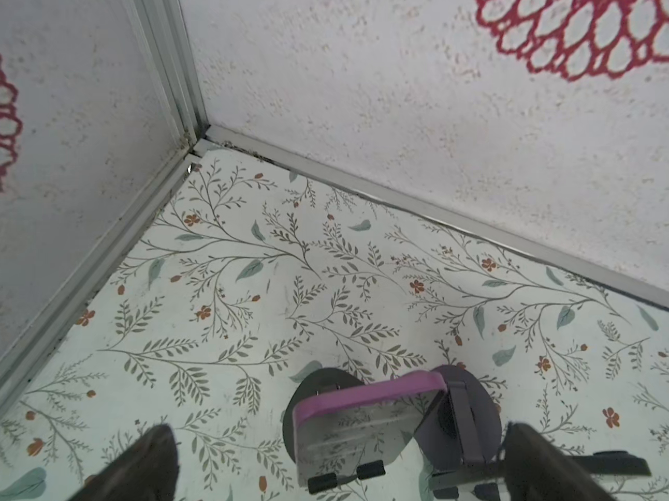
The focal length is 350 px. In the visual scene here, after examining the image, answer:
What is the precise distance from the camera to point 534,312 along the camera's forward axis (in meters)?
0.372

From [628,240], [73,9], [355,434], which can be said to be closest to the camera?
[355,434]

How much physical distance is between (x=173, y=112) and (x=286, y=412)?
0.376m

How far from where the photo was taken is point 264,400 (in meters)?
0.310

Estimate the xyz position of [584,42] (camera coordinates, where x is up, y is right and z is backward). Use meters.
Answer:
(0.157, 0.202, -0.272)

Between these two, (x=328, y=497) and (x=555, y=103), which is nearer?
(x=328, y=497)

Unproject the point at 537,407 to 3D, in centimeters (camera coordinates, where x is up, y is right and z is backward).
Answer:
(-13.9, 19.2, -32.5)

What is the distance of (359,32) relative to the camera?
1.082 ft

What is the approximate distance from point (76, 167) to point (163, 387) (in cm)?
23.2

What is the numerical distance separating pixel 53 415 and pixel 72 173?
21.6 centimetres

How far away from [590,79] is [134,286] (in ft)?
1.490

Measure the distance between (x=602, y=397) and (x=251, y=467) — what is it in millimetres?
334

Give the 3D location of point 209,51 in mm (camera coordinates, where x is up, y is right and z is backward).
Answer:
(219, -145, -409)

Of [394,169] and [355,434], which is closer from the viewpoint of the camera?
[355,434]

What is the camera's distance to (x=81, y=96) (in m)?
0.344

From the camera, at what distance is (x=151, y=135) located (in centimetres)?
44.6

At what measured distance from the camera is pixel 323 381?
320 mm

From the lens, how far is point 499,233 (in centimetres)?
43.3

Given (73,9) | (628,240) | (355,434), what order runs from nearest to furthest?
(355,434)
(73,9)
(628,240)

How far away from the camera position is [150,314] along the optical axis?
0.338m

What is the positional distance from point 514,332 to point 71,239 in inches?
19.10

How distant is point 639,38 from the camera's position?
0.847ft

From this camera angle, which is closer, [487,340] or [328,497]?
[328,497]
